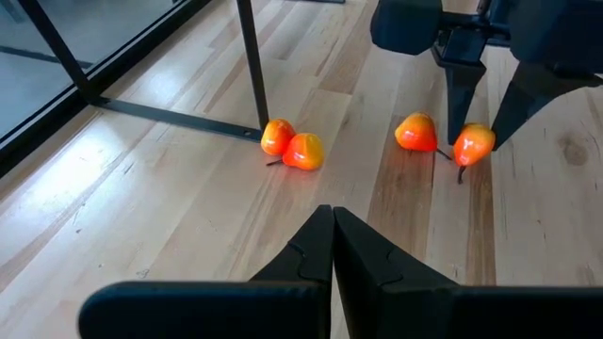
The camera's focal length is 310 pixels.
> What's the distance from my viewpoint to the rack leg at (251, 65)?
22.6 cm
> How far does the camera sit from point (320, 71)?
35.1 cm
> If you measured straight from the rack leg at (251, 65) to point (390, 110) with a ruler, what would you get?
14.6 cm
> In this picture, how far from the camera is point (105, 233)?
23.0 cm
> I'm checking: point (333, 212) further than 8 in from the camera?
nope
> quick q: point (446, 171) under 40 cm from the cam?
yep
